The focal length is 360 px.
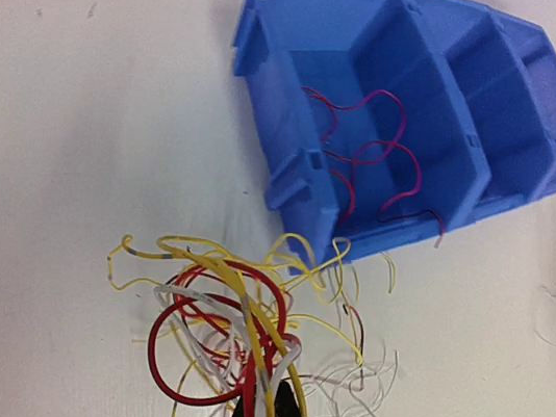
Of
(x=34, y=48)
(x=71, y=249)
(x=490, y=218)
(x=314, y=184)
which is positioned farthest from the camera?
(x=490, y=218)

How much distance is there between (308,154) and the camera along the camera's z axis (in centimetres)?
20.9

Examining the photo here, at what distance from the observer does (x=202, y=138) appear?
1.012 ft

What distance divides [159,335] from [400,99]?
0.301m

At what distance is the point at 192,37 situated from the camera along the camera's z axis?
1.079 ft

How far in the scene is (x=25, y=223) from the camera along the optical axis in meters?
0.246

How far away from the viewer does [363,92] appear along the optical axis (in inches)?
14.41

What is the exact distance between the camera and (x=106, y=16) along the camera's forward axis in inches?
12.08

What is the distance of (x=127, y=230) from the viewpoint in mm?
272

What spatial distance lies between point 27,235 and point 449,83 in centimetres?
37.4

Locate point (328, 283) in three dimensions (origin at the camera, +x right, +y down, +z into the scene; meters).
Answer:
(0.046, 0.067, 0.314)

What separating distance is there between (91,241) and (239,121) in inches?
6.72

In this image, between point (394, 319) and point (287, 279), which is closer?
point (287, 279)

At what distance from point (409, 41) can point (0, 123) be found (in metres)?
0.385

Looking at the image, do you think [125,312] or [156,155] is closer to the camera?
[125,312]

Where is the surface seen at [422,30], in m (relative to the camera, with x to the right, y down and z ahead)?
(0.128, -0.157, 0.270)

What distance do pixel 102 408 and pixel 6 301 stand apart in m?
0.119

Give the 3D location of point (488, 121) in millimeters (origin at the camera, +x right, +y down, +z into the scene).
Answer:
(260, -108, 377)

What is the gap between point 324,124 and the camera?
0.345 meters

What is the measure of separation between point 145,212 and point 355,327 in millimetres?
213

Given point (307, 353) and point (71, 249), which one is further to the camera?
point (307, 353)

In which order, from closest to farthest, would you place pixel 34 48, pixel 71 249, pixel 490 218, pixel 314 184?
pixel 314 184 < pixel 71 249 < pixel 34 48 < pixel 490 218

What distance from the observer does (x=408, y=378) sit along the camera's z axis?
1.040 ft
